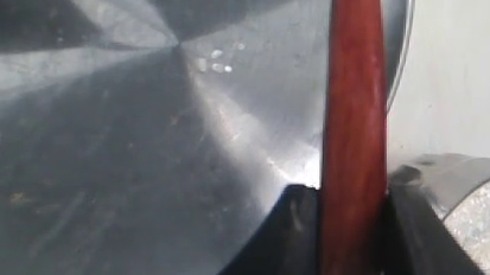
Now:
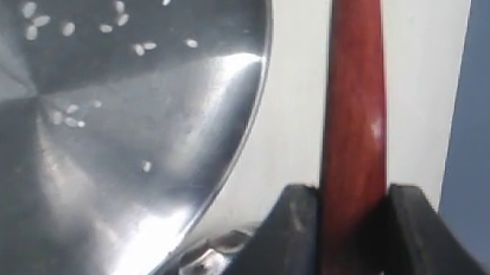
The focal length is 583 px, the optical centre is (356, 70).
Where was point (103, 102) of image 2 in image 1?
[246, 44]
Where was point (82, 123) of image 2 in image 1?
[229, 68]
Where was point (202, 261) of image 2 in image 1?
hidden
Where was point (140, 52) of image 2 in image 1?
out of view
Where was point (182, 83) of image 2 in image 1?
[324, 14]
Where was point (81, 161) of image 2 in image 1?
[236, 107]
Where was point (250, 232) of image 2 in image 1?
[422, 166]
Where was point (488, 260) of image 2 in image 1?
out of view
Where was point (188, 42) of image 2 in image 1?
out of view
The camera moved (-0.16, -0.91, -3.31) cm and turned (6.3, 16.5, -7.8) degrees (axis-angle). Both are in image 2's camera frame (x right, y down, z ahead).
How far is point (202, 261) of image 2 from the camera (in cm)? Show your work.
Same point in image 1: hidden, so can't triangulate
Depth ≈ 26.4 cm
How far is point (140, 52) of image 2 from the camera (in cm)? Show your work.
Same point in image 1: out of view, so can't triangulate
Depth ≈ 23.2 cm
